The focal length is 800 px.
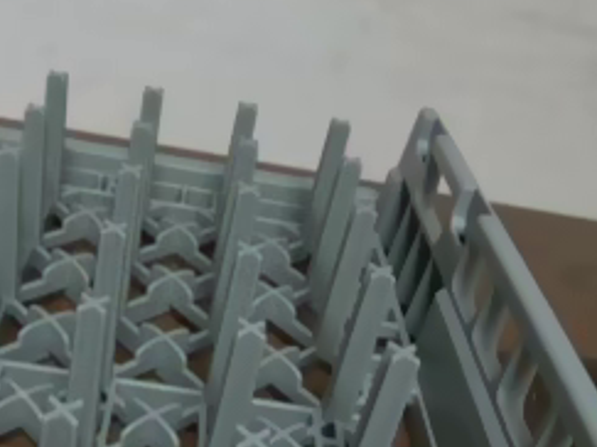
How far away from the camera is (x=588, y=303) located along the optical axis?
53.8cm

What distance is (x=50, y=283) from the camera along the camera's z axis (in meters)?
0.389

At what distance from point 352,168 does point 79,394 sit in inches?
8.31

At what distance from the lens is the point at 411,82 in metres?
0.608

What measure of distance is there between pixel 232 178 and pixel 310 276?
0.072 m

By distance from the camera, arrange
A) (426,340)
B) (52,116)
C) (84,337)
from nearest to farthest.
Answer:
(84,337) → (426,340) → (52,116)

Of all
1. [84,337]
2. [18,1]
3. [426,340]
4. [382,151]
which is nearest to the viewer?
[84,337]

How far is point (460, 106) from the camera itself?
0.620 m

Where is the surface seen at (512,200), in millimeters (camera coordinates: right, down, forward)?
(166, -17, 659)

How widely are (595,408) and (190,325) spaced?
0.680 ft

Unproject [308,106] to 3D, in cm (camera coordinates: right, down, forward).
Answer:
(0.5, -8.6, 61.0)

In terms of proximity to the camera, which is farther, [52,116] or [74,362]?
[52,116]

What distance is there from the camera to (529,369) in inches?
12.11

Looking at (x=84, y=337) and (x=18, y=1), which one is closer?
(x=84, y=337)

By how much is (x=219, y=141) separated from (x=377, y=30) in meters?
0.139

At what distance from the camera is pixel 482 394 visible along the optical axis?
326 mm

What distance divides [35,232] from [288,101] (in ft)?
0.827

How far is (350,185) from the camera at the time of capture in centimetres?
42.9

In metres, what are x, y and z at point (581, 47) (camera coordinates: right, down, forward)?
(0.198, -0.124, 0.608)

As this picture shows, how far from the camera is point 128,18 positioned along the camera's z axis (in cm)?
56.8

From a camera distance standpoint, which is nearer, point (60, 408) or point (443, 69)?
point (60, 408)

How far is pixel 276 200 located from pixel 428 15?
185mm

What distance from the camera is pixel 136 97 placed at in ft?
1.948
